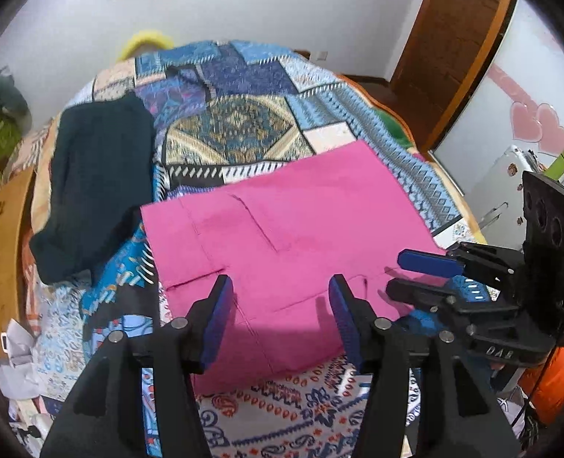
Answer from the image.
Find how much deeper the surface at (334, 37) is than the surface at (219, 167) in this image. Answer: Roughly 94.7 cm.
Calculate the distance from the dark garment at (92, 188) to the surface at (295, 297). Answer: Roughly 31.2 cm.
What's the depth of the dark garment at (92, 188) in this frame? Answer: Roughly 23.7 cm.
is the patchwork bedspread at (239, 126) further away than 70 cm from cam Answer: Nope.
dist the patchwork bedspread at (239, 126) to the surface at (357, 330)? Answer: Roughly 34.6 cm.
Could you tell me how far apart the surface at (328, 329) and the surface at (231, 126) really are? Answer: Roughly 32.4 cm.
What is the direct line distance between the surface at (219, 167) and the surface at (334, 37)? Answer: Roughly 176.6 cm.
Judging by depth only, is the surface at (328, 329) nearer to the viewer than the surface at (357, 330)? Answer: Nope.
